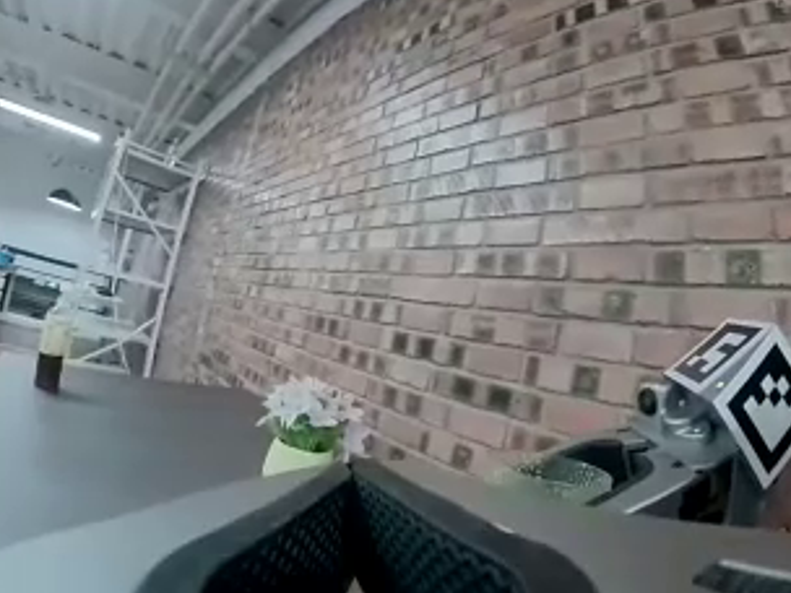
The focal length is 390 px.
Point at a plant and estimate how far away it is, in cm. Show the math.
Position in the image: (316, 417)
Endpoints: (263, 403), (362, 428)
Size in pixels = sqrt((362 - 263)**2 + (428 - 403)**2) = 102 px
True size ~ 18.3 cm
Depth = focal length * true size / size in pixels = 390 * 18.3 / 102 = 70.0 cm
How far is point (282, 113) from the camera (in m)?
1.877
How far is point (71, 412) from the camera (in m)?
0.682
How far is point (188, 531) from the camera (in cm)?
6.1
